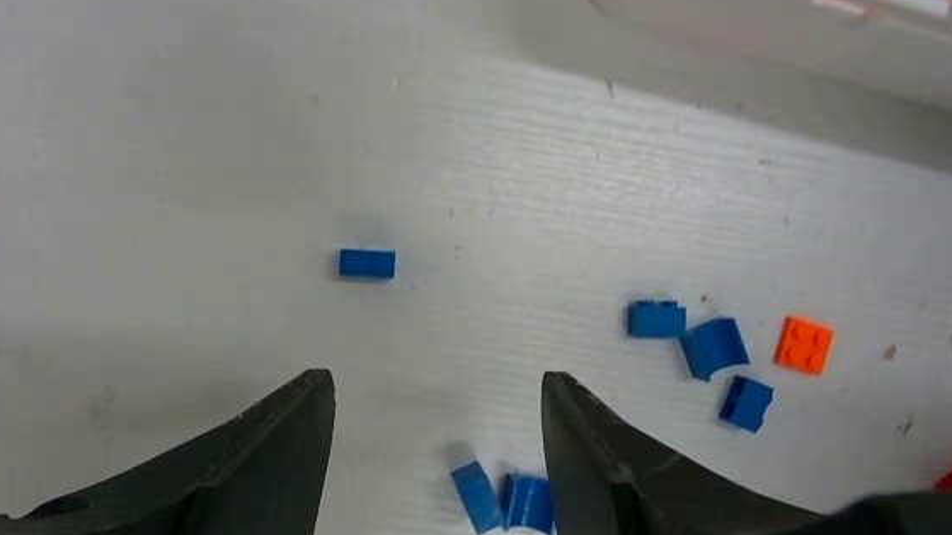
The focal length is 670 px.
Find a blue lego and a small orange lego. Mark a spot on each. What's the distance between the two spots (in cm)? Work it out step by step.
Blue lego: pixel (712, 346), depth ≈ 20.9 cm
Small orange lego: pixel (806, 341), depth ≈ 21.7 cm
Gap across the image ≈ 3.4 cm
Depth gap = 21.7 − 20.9 = 0.8 cm
Straight-line distance = √(gap across the image² + depth gap²) = √(3.4² + 0.8²) = 3.5 cm
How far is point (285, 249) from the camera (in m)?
0.194
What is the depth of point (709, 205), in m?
0.213
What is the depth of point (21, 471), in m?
0.186
